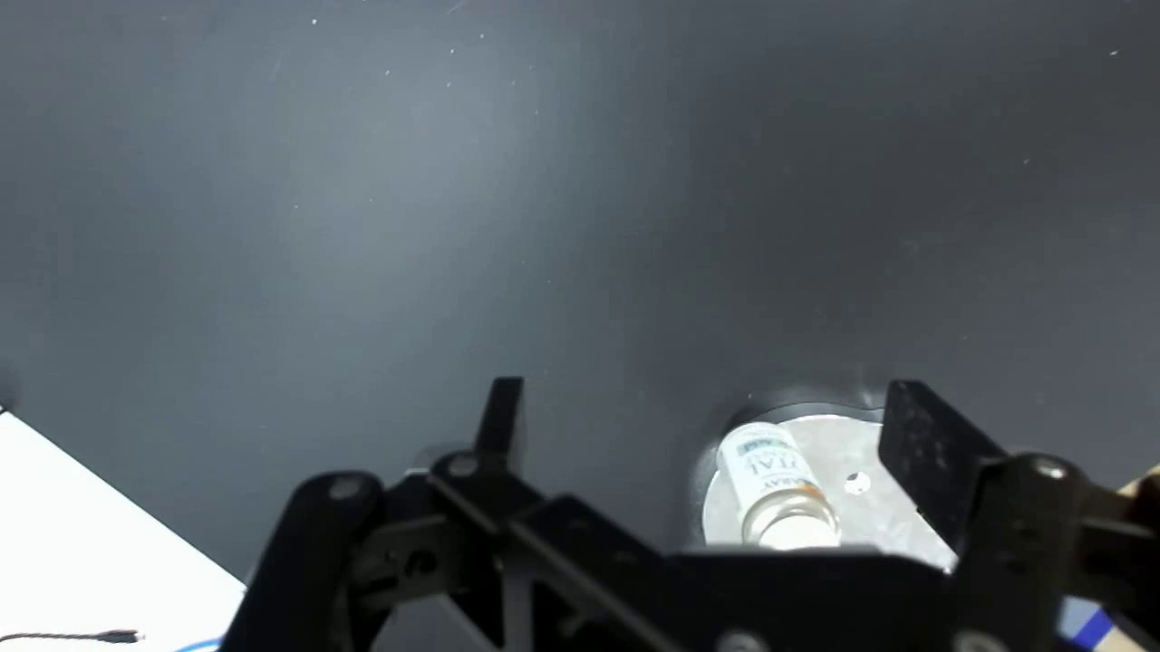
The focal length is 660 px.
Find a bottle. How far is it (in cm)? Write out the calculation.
Position in the image: (787, 517)
Edges: (738, 502), (813, 477)
Apparent span = sqrt((813 - 738)^2 + (502 - 477)^2) = 79 px
True span ≈ 4.2 cm
Distance from the camera = focal length * true span / apparent span = 660 * 4.2 / 79 = 35.1 cm
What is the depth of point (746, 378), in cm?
42.6
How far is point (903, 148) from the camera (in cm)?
37.9
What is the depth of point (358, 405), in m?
0.438
